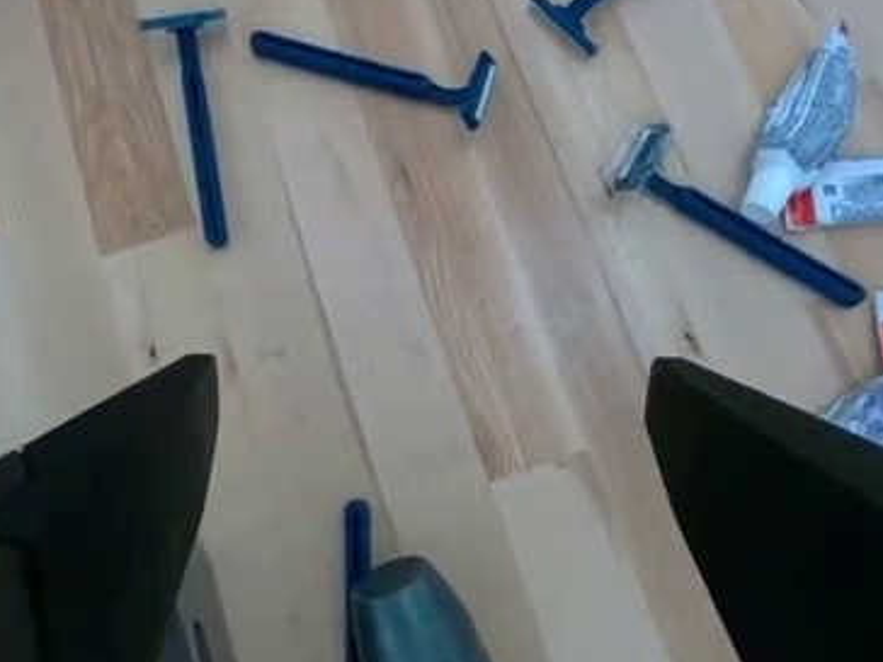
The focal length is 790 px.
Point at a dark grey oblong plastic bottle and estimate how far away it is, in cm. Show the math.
Location: (416, 634)
Edges: (352, 621), (471, 621)
Size in the image = 471 - 352 = 119 px
Real size: about 4.4 cm
Depth = focal length * real size / size in the image = 790 * 4.4 / 119 = 29.2 cm
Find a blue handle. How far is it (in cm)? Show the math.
Location: (275, 47)
Edges: (250, 41), (447, 95)
Size in the image = sqrt((447 - 250)^2 + (95 - 41)^2) = 204 px
Real size: about 9.7 cm
Depth = focal length * real size / size in the image = 790 * 9.7 / 204 = 37.6 cm
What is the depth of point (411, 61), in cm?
37.4
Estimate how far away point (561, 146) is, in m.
0.36
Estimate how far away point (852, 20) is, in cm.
36.8
